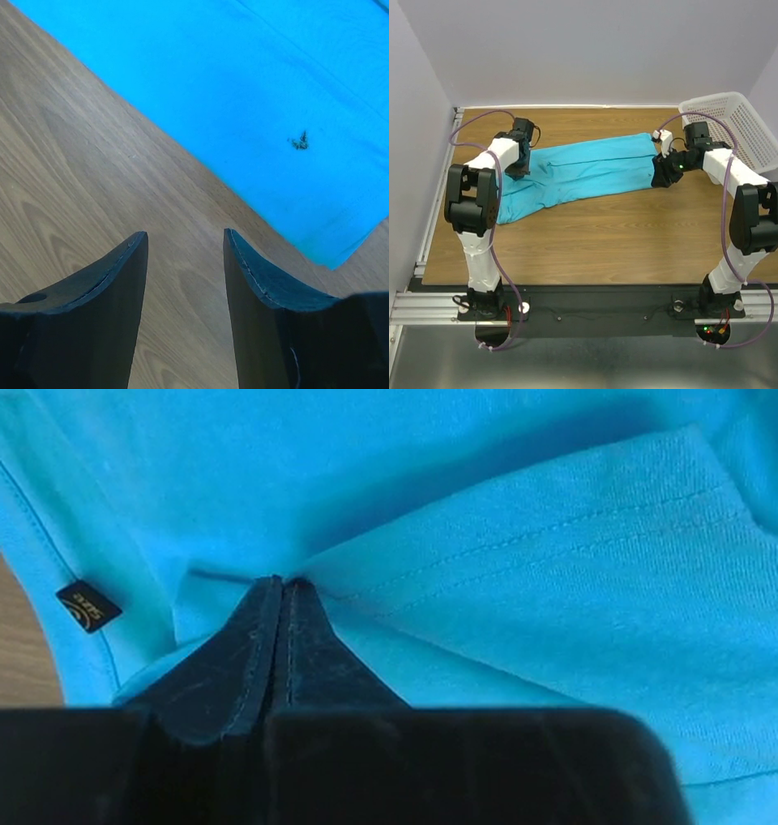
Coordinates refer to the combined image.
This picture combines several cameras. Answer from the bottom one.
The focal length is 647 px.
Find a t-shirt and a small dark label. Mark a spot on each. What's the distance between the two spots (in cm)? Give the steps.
T-shirt: at (439, 414), depth ≈ 13.7 cm
Small dark label: at (88, 605), depth ≈ 18.9 cm
Offset across the image ≈ 10.4 cm
Depth offset = 18.9 - 13.7 = 5.2 cm
Distance = √(offset across the image² + depth offset²) = √(10.4² + 5.2²) = 11.6 cm
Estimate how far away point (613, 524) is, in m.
0.126
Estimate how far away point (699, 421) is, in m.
0.122
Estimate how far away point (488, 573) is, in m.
0.137
